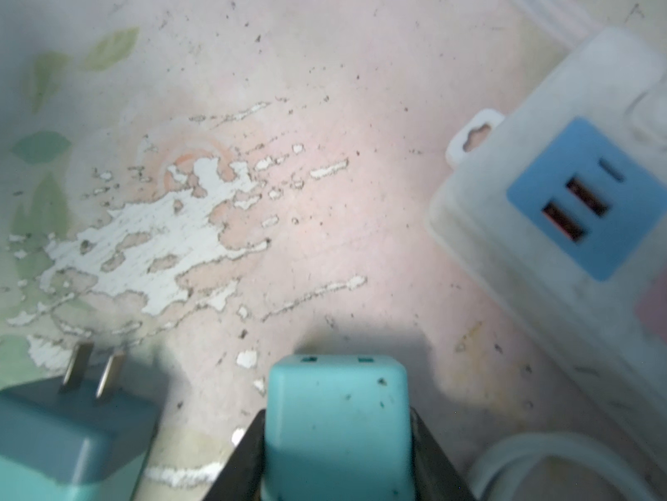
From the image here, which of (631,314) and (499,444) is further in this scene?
(499,444)

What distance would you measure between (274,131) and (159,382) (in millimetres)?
103

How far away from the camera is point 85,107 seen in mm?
128

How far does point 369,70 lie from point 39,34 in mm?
160

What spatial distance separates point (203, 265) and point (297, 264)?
3.8 cm

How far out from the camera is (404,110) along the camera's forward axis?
122 mm

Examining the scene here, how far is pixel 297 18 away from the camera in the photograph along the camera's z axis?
0.437 ft

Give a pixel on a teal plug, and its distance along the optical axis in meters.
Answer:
(337, 425), 0.074 meters

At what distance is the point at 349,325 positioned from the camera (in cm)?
10.4

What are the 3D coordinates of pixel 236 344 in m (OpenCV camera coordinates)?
(-0.037, 0.033, 0.104)

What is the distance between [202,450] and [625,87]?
17.5cm

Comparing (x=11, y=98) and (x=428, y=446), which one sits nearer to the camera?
(x=428, y=446)

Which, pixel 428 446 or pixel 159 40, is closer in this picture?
pixel 428 446

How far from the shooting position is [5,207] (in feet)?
0.394

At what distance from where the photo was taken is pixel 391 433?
73 millimetres

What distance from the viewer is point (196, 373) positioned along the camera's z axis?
103 millimetres

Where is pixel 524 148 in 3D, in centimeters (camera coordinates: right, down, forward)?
(5.5, -2.8, 8.3)

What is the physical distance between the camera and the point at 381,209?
0.371ft
